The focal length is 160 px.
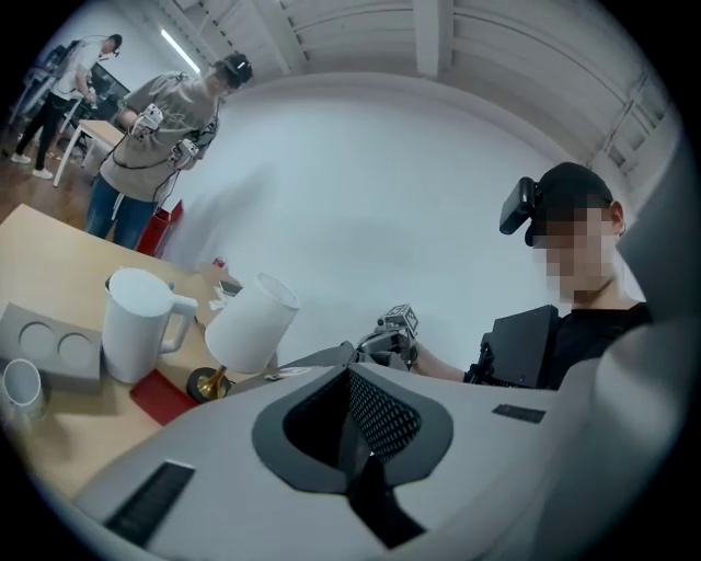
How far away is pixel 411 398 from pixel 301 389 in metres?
0.052

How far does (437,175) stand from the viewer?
2.133 feet

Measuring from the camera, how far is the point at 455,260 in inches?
22.86

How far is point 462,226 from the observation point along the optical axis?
1.957 feet

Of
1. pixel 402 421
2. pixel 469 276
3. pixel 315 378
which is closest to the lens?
pixel 402 421

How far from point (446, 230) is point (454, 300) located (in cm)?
28.4

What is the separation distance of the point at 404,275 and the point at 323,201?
488mm

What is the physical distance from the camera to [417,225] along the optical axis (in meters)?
0.628

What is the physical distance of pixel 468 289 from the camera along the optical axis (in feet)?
1.814

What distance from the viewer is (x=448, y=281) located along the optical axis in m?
0.572

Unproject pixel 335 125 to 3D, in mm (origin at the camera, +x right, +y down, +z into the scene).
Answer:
(-81, -965, 820)

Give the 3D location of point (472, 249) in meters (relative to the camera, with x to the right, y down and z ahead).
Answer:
(0.504, -0.118, 0.576)

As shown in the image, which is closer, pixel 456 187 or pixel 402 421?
pixel 402 421

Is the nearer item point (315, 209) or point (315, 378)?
point (315, 378)

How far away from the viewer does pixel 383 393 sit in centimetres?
6.9

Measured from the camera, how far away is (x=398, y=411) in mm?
60

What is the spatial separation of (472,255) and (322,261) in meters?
0.613
